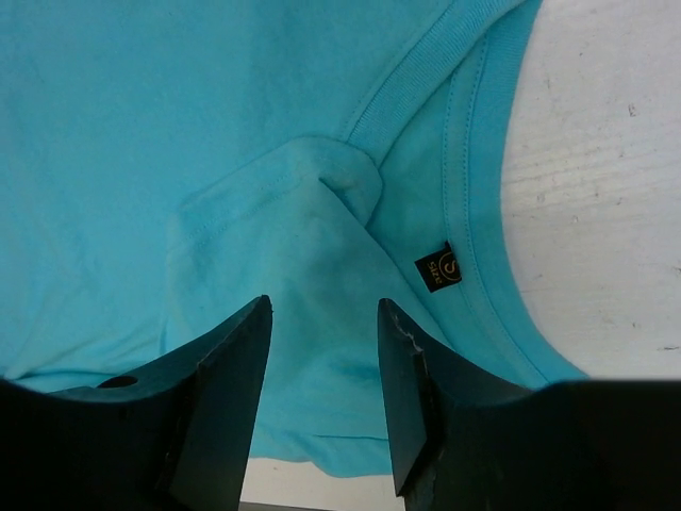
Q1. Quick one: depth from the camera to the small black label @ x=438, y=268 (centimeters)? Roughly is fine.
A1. 18 cm.

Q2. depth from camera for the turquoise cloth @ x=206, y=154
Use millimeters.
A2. 193 mm.

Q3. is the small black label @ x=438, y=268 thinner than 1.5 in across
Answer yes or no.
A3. Yes.

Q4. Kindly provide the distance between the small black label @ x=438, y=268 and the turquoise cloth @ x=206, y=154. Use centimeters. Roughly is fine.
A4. 12 cm.

